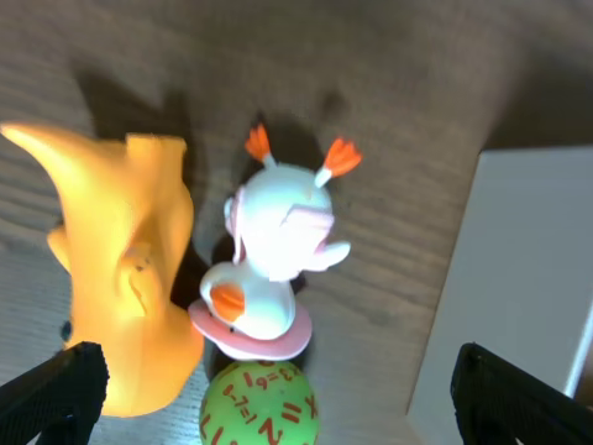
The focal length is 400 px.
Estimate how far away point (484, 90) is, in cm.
25.3
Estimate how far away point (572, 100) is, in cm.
26.2
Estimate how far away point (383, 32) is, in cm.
24.0
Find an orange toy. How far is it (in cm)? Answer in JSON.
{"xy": [119, 240], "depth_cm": 17.1}
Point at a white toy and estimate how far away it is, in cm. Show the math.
Pixel: (278, 210)
Opposite edges: (243, 359), (307, 169)
Apparent size = √((307 - 243)² + (359 - 169)²) = 200 px
Real size ≈ 10.4 cm
Depth = focal length × real size / apparent size = 400 × 10.4 / 200 = 20.8 cm
